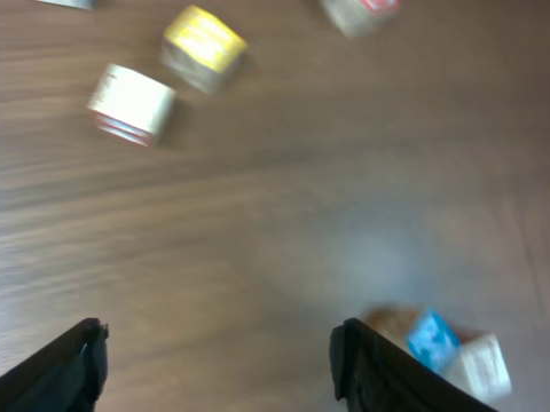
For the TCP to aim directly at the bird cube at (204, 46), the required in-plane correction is 1 cm left and 6 cm up.
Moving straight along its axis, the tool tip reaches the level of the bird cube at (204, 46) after 17 cm.
